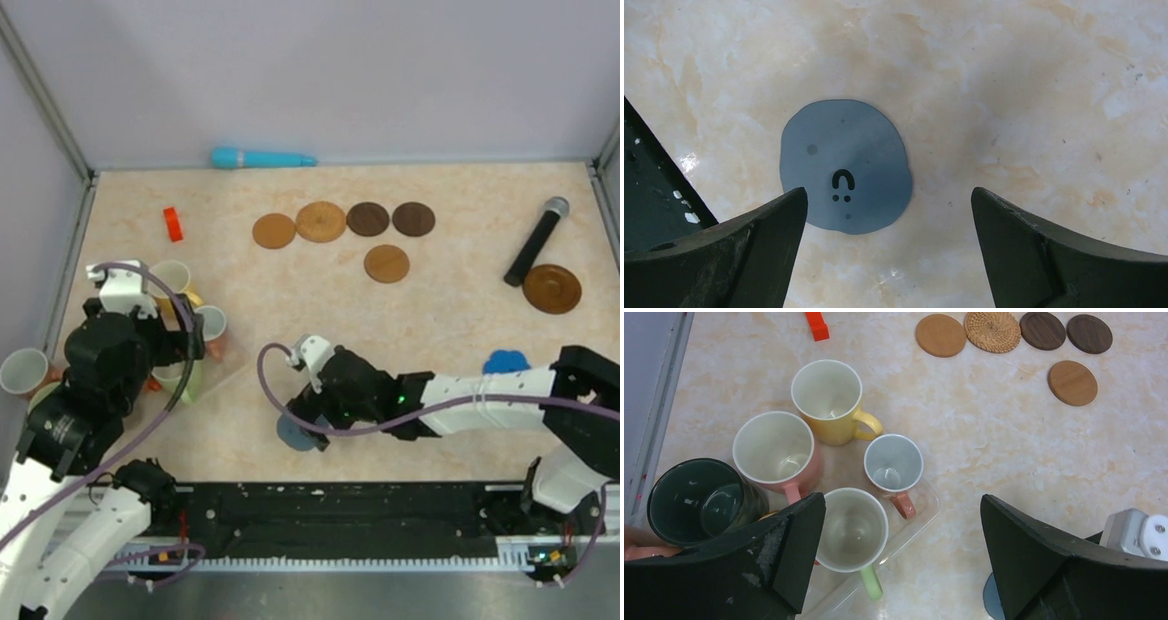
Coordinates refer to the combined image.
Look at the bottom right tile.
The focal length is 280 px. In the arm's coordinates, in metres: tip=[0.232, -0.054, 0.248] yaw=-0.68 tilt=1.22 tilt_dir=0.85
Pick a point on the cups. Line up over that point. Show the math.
Cups: at (828, 399)
Going straight down, the gripper lands at: (885, 531)
Offset right in the picture ≈ -0.082 m
Offset up in the picture ≈ 0.192 m
Picture right, in the arm's axes = (cos(yaw), sin(yaw)) = (cos(-0.68), sin(-0.68)) = (0.778, -0.629)
Picture up, in the arm's axes = (-sin(yaw), cos(yaw)) = (0.629, 0.778)
Move = offset right × picture right + offset up × picture up = -0.082 × (0.778, -0.629) + 0.192 × (0.629, 0.778) = (0.057, 0.201) m
New position = tip + move = (0.232, -0.054) + (0.057, 0.201) = (0.289, 0.147) m
Length of the move = √(0.057² + 0.201²) = 0.209 m
Lined up before the move (within 0.02 m)? 0.209 ≥ 0.02, so no
